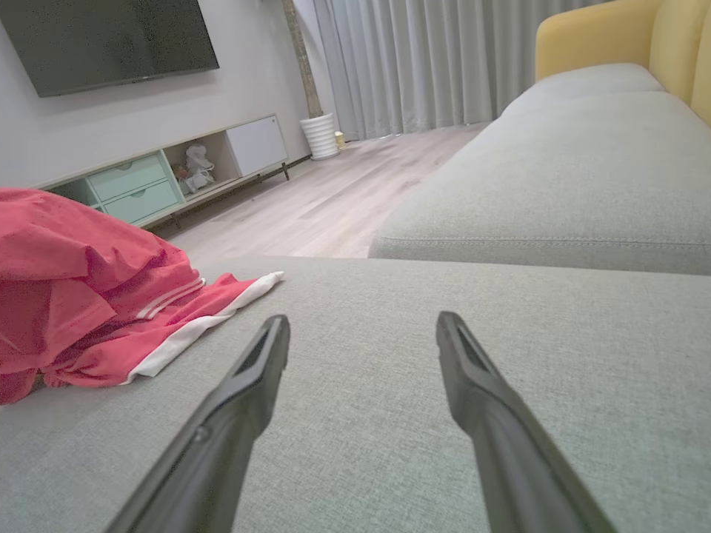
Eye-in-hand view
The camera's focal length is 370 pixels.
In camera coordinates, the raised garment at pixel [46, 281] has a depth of 31 centimetres.
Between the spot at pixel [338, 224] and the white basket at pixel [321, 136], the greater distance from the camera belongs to the white basket at pixel [321, 136].
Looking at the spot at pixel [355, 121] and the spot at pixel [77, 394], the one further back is the spot at pixel [355, 121].
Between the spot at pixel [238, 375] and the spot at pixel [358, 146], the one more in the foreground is the spot at pixel [238, 375].
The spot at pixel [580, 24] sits 214 centimetres from the camera.
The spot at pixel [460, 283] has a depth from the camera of 34 centimetres.
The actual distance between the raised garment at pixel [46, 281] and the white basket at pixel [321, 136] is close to 342 centimetres.
